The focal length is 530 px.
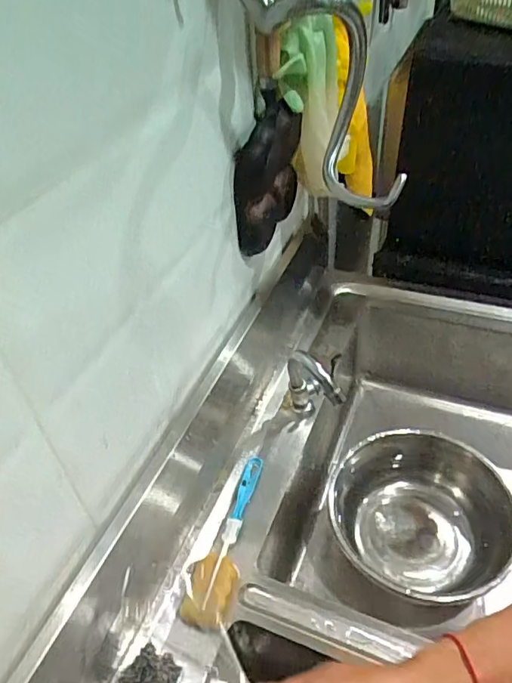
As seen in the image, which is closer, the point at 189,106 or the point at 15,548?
the point at 15,548

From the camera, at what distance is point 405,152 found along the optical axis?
0.874 meters

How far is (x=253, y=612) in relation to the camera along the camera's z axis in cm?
56.8

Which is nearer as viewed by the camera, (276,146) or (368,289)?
(276,146)

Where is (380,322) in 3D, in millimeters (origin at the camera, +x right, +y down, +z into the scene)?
(227, -34, 962)

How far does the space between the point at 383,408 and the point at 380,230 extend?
0.340 meters

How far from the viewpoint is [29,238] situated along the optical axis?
1.178 feet

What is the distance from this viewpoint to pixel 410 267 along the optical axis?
104.0 cm

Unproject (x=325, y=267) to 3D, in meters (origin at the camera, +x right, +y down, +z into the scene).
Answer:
(0.131, -0.138, 0.987)

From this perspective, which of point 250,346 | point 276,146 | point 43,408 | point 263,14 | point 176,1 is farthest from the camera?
point 250,346

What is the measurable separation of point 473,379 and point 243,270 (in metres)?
0.522

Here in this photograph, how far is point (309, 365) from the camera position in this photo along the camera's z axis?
0.613m

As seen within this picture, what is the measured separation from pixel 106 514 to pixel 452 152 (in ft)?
2.454

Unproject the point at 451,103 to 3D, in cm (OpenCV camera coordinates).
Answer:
(30.2, -36.6, 81.1)

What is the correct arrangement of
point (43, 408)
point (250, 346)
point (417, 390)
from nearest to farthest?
point (43, 408), point (250, 346), point (417, 390)

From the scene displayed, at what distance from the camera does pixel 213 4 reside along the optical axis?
488 millimetres

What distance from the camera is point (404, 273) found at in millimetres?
1049

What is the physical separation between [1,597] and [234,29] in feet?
1.886

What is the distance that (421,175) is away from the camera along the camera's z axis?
0.890 m

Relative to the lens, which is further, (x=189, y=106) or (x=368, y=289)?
(x=368, y=289)

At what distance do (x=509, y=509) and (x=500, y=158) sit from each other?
0.548 meters

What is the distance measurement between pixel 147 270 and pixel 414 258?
0.655 m

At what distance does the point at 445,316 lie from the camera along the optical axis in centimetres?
89.9
